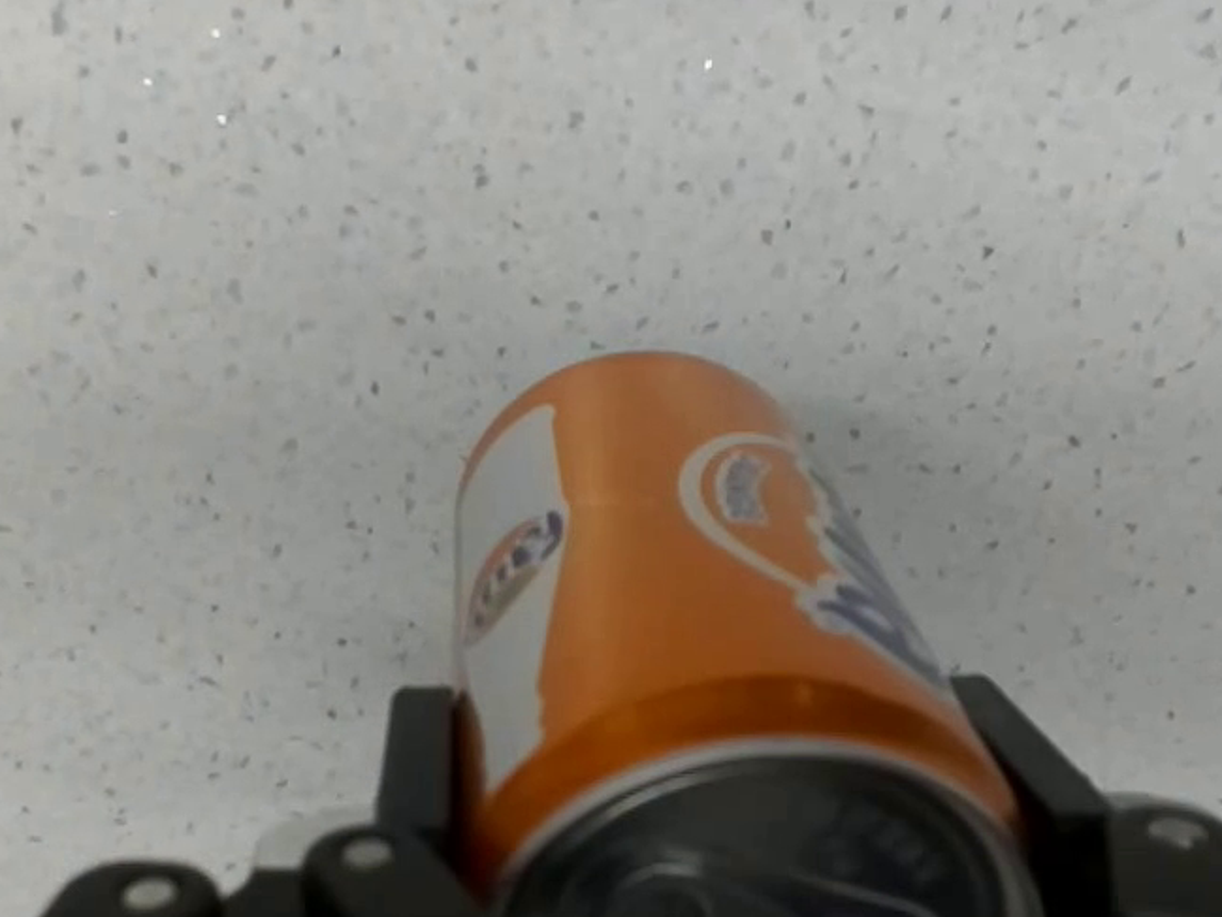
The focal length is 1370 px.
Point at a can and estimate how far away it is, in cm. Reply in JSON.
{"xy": [731, 778], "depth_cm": 12.7}
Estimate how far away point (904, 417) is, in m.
0.292
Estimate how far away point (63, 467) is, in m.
0.285
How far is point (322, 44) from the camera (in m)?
0.249
